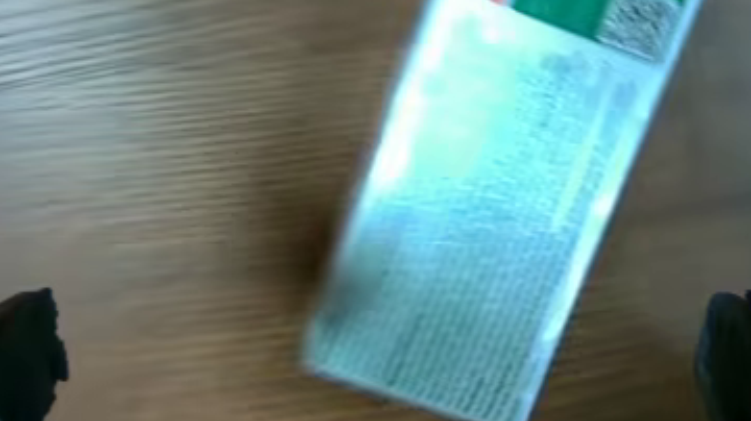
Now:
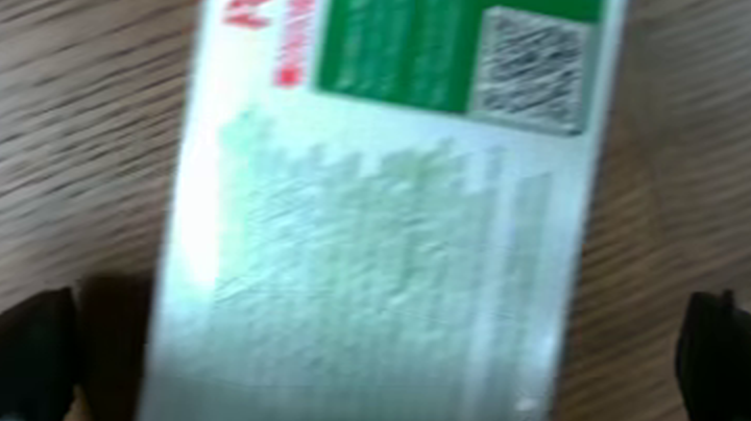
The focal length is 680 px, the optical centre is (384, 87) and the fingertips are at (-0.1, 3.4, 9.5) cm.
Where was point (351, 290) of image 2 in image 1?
[507, 129]
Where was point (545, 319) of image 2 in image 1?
[615, 171]
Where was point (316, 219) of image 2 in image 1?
[497, 85]
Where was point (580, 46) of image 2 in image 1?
[667, 11]
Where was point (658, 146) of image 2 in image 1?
[698, 95]
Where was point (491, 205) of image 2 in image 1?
[598, 95]
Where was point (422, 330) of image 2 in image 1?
[544, 161]
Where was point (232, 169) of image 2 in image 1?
[454, 47]
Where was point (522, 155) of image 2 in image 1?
[621, 69]
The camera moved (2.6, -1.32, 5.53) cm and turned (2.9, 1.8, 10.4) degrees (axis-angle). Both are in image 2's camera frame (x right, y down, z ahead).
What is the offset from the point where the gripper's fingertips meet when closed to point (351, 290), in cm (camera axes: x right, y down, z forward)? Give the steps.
Same point in image 1: (507, 129)
Lens distortion: small
Without the rotation = (507, 129) rotated by (-2.9, -1.8, -10.4) degrees = (494, 142)
Shift in y = 142 − 290 = -148 px
Pixels from centre = 142 − 87 = 55 px
Depth = (focal length × move down − pixels from centre × move ahead) ÷ shift = (680 × (-1.32) − 55 × 5.53) ÷ (-148) = (-897.6 − 304.15) ÷ (-148) = -1201.75 ÷ (-148) = 8.1 cm
Right of the camera = (x − centre x) × depth ÷ focal length = (351 − 384) × 8.1 ÷ 680 = -0.4 cm
Down from the camera = (y − centre y) × depth ÷ focal length = (290 − 87) × 8.1 ÷ 680 = 2.4 cm
Offset = (right, down, depth) − fingertips = (-0.4, 2.4, 8.1) − (-0.1, 3.4, 9.5) = (-0.3, -1.0, -1.4) cm
Is that point where the fingertips would close? maybe
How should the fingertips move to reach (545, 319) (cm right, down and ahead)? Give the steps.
Same point in image 1: (615, 171)
Lens distortion: small
Without the rotation = (615, 171) rotated by (-2.9, -1.8, -10.4) degrees = (607, 164)
Shift in y = 164 − 319 = -155 px
Pixels from centre = 164 − 87 = 77 px
Depth = (focal length × move down − pixels from centre × move ahead) ÷ shift = (680 × (-1.32) − 77 × 5.53) ÷ (-155) = (-897.6 − 425.81) ÷ (-155) = -1323.41 ÷ (-155) = 8.5 cm
Right of the camera = (x − centre x) × depth ÷ focal length = (545 − 384) × 8.5 ÷ 680 = 2.0 cm
Down from the camera = (y − centre y) × depth ÷ focal length = (319 − 87) × 8.5 ÷ 680 = 2.9 cm
Offset = (right, down, depth) − fingertips = (2.0, 2.9, 8.5) − (-0.1, 3.4, 9.5) = (2.1, -0.5, -1.0) cm
Is that point where the fingertips would close? maybe
